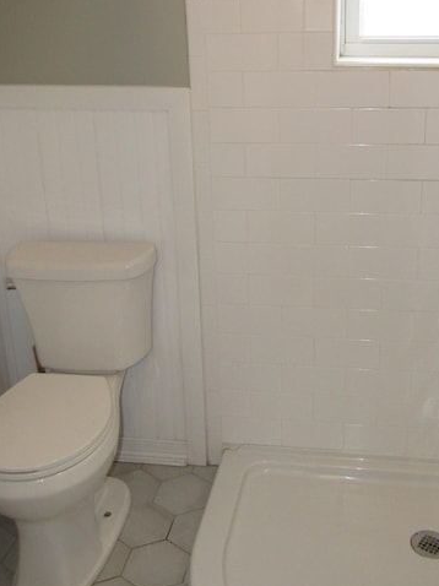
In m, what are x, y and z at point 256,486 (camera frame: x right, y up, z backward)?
(0.13, -0.64, -2.47)

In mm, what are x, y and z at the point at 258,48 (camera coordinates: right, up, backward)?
(113, 716, -2080)

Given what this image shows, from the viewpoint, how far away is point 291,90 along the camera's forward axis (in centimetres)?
210

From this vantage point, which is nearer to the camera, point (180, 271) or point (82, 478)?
point (82, 478)

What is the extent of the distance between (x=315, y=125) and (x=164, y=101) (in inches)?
18.3

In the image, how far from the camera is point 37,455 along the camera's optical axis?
1943 millimetres

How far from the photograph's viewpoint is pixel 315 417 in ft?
8.24

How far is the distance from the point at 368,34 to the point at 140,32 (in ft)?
2.31

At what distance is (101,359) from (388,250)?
3.19ft

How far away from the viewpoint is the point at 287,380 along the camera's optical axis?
2.48 m

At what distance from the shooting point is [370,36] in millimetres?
2195

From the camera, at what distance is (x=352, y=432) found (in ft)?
8.20

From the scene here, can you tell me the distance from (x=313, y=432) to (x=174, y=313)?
634 mm

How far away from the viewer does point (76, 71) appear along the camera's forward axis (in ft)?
7.30

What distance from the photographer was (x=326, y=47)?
2.03 m

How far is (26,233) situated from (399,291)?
124 cm

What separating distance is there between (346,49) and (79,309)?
1.16m

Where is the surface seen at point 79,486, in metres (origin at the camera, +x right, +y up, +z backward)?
(-0.37, -0.51, -1.99)

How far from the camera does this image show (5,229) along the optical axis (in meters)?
2.47

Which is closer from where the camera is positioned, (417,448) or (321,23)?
(321,23)
